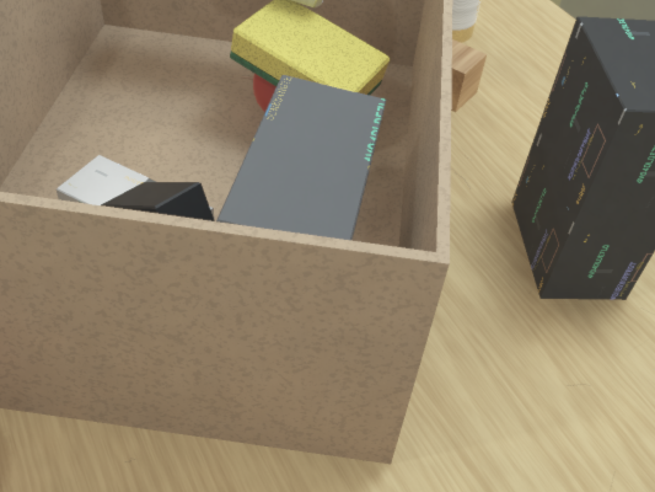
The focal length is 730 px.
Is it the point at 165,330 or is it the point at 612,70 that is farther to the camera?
the point at 612,70

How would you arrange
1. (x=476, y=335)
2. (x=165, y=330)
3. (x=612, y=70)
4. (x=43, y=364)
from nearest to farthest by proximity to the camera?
(x=165, y=330)
(x=43, y=364)
(x=612, y=70)
(x=476, y=335)

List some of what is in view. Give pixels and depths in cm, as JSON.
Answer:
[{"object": "sponge", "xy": [305, 49], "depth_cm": 53.0}, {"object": "box", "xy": [615, 155], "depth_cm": 40.5}]

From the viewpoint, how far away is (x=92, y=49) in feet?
2.15

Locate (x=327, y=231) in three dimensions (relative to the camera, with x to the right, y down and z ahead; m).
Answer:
(0.000, -0.007, 0.346)

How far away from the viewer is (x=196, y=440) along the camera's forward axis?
0.41 metres

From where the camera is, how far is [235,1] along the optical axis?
651mm

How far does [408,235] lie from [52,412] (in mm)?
229

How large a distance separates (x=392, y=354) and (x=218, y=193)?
0.25 metres

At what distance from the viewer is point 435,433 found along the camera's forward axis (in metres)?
0.42

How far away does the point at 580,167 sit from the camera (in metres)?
0.44

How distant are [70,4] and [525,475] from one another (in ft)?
1.64

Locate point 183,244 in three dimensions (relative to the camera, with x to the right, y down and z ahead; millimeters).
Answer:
(-58, -1, 295)

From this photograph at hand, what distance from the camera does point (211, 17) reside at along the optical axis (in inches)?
26.20

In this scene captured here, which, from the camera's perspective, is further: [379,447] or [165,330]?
[379,447]

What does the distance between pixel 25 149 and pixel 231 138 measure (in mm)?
156

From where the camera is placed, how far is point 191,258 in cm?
30.1

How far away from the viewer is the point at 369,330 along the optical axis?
0.32 m
